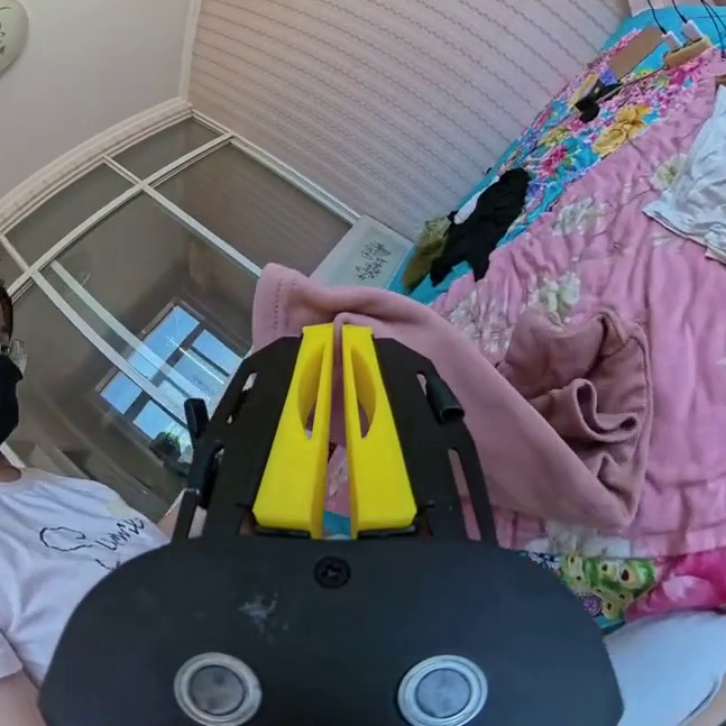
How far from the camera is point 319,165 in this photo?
2.202 metres

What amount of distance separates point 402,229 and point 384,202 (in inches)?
10.18

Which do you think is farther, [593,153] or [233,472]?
[593,153]

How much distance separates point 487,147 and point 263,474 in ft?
7.453

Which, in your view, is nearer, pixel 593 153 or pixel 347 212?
pixel 593 153

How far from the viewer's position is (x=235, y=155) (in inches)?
88.28

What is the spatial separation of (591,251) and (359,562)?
0.777 meters

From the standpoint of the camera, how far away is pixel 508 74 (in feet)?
4.125

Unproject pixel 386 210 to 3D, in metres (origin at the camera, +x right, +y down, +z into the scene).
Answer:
(0.203, -1.179, 2.286)

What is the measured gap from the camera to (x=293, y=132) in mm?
2051

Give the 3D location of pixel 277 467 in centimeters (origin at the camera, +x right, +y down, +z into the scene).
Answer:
(-1.9, 2.5, 7.0)

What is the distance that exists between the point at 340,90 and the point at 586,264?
2.107 meters

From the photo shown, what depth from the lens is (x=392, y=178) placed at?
2.073 m

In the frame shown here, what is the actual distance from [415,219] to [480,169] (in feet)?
2.068

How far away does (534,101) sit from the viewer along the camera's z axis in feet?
4.341

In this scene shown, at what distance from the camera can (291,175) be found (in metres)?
2.306

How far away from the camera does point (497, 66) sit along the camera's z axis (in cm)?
124.6

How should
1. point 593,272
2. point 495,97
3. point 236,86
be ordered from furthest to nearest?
point 236,86
point 495,97
point 593,272

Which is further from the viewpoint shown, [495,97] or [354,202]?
[354,202]

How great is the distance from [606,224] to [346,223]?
7.171 feet

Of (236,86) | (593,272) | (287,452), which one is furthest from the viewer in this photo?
(236,86)

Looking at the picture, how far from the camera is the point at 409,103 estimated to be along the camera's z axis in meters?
1.621

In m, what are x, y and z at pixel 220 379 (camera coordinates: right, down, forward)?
(-0.838, 0.114, 1.754)
